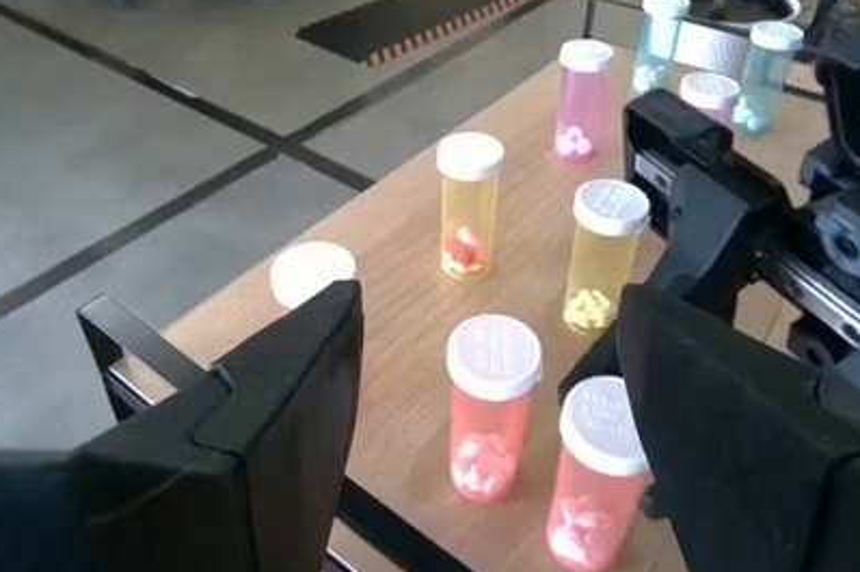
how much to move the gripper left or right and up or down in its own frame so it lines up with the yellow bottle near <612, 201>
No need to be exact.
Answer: right 5 cm; down 3 cm
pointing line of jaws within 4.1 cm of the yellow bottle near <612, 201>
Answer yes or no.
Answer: no
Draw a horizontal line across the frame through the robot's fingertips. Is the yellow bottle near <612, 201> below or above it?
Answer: above
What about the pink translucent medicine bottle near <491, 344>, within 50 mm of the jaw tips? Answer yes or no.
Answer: no
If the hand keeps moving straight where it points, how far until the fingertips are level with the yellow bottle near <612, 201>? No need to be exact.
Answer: 14 cm
